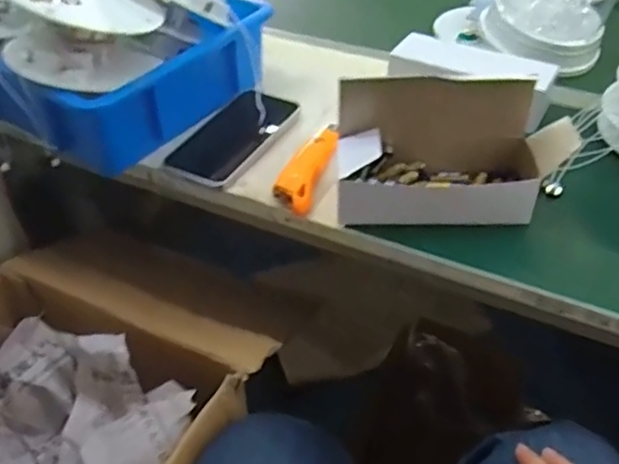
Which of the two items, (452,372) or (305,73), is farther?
(452,372)

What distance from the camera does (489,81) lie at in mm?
545

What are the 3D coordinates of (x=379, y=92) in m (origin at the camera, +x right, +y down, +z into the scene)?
(0.062, -0.124, 0.560)

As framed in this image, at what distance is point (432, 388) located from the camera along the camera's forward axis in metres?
0.93

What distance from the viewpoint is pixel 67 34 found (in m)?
0.58

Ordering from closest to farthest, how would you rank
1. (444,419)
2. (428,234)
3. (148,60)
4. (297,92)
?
(428,234)
(148,60)
(297,92)
(444,419)

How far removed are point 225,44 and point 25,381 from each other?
43.6 centimetres

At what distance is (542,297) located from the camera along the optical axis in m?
0.51

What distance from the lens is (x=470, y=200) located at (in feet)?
1.81

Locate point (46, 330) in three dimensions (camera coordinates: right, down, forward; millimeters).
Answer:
(-307, 116, 735)

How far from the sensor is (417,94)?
1.838 ft

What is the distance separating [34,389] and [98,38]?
1.326ft

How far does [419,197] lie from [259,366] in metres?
0.24

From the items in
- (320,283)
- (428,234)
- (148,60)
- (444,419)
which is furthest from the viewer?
(320,283)

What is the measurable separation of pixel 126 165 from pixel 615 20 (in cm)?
60.2

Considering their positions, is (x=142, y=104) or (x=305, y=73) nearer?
(x=142, y=104)

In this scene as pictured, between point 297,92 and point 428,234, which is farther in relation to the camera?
point 297,92

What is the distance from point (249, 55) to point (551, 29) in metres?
0.36

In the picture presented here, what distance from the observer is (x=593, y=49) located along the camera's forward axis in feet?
2.48

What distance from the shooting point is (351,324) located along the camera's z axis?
149.8 cm

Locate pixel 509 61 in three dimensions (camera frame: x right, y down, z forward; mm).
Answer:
(215, -184, 678)

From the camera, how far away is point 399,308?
4.927 ft

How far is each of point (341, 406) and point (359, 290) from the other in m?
0.44
